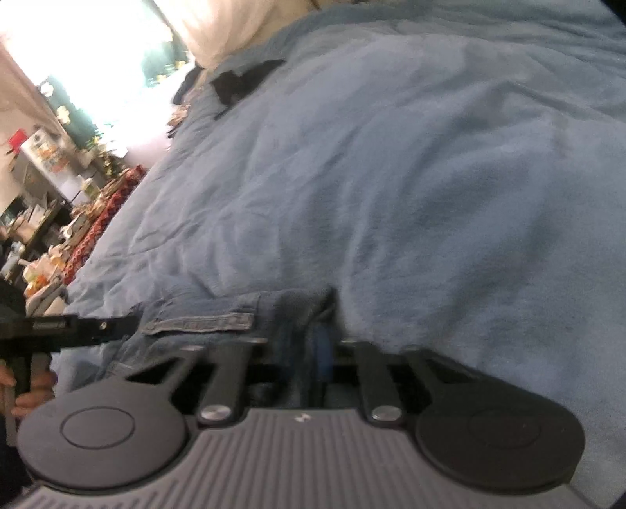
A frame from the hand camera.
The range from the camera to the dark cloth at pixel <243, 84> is one hundred centimetres.
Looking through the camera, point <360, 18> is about ninety-six centimetres away.
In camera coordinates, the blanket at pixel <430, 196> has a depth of thirteen centimetres.
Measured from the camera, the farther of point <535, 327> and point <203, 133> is point <203, 133>.
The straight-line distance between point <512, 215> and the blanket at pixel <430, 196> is four centimetres.
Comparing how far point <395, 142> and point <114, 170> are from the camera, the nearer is point <395, 142>.
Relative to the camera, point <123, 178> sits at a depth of one hundred thirty-seven centimetres.
